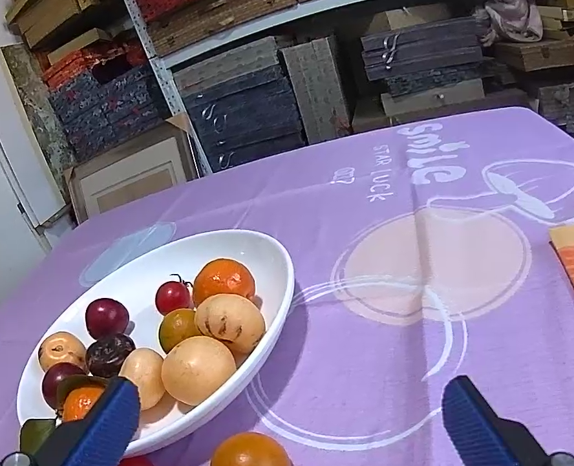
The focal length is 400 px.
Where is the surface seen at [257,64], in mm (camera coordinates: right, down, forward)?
(-103, -595, 1312)

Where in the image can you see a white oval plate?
[271,301]

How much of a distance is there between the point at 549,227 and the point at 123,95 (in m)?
1.609

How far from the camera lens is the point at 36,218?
145.1 cm

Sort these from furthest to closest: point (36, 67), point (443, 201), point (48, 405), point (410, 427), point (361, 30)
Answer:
point (36, 67)
point (361, 30)
point (443, 201)
point (48, 405)
point (410, 427)

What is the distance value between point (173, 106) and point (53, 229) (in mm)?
756

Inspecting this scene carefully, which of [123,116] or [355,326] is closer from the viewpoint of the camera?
[355,326]

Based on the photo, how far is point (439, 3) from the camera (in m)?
1.195

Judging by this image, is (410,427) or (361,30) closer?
(410,427)

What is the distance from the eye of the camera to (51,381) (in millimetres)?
248

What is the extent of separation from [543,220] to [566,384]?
17.5cm

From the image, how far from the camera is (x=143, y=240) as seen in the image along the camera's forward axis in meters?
0.569

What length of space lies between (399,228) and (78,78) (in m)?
1.666

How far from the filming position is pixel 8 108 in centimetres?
133.4

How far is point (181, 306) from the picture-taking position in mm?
322

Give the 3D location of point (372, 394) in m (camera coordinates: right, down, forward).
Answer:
(0.049, 0.092, 0.210)

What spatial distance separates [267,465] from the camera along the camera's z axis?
15.8cm

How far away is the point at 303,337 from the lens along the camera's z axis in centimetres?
27.4
